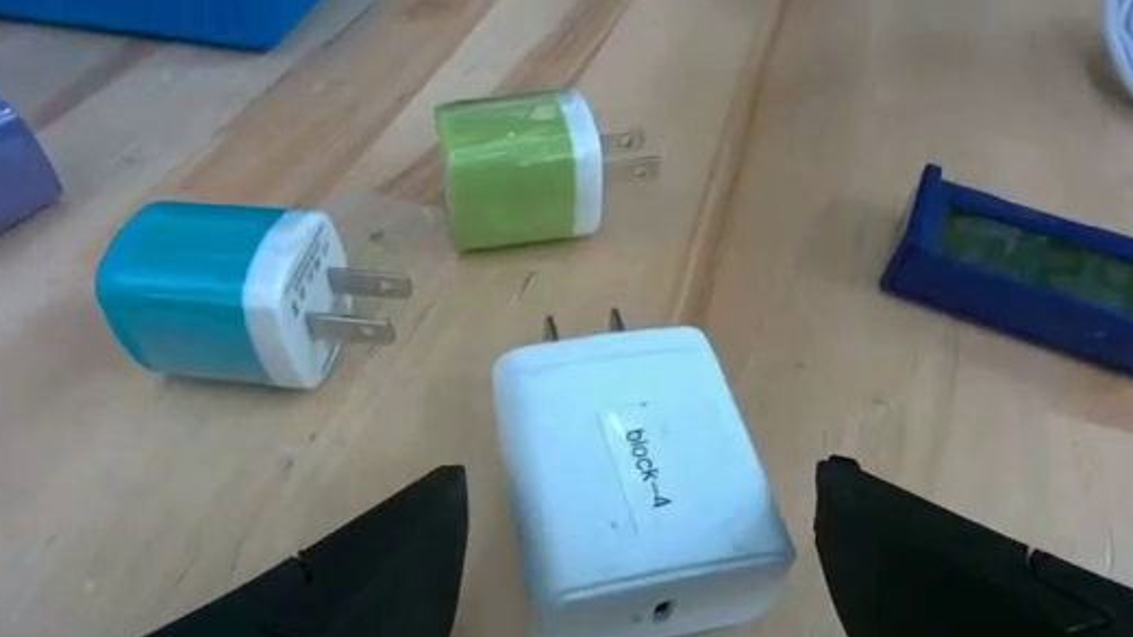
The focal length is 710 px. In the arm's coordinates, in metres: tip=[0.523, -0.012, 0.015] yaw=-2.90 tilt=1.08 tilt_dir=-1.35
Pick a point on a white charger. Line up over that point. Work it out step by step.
White charger: pixel (660, 553)
Spot straight below the gripper: (659, 503)
Offset right in the image ≈ -0.001 m
Offset up in the image ≈ -0.012 m
Image right, in the arm's axes = (cos(yaw), sin(yaw)) = (cos(-2.90), sin(-2.90)) = (-0.971, -0.239)
Image up, in the arm's axes = (-sin(yaw), cos(yaw)) = (0.239, -0.971)
Move = offset right * image right + offset up * image up = -0.001 * (-0.971, -0.239) + (-0.012) * (0.239, -0.971) = (-0.002, 0.012) m
New position = tip + move = (0.523, -0.012) + (-0.002, 0.012) = (0.521, 0.000) m
Length of the move = sqrt((-0.002)^2 + 0.012^2) = 0.012 m
Lined up before the move (within 0.02 m)? 0.012 < 0.02, so yes
